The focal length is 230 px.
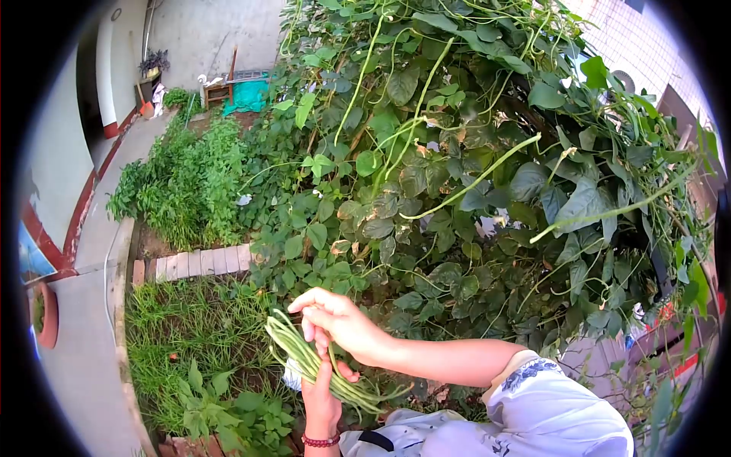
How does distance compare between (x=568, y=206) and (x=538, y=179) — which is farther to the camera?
(x=538, y=179)

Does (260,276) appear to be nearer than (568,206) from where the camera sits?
No

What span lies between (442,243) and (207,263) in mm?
1412

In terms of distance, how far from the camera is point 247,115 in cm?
226.2

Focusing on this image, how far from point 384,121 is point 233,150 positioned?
3.772ft

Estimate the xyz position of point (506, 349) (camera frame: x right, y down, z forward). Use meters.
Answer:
(0.187, 0.158, 0.273)

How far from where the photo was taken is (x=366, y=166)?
68.1cm

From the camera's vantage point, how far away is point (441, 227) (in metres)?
0.685

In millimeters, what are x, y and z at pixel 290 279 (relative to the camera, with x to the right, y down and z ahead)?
(-463, 208, 1174)

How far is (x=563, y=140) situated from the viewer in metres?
0.234

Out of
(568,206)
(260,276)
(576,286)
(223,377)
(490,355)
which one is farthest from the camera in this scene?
(260,276)

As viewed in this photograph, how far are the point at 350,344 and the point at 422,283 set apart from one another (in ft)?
1.551

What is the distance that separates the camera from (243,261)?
142.4cm

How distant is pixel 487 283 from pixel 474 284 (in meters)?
0.039

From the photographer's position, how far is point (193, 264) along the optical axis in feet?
4.006

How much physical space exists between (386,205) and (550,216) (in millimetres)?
450

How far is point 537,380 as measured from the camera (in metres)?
0.199

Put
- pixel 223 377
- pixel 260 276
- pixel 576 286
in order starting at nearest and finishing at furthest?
pixel 576 286
pixel 223 377
pixel 260 276

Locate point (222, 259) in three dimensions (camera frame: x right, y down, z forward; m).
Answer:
(-1.044, 0.128, 1.332)

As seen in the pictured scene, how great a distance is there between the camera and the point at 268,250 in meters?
1.265

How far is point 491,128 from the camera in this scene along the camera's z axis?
473mm

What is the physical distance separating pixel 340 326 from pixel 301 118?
0.541m
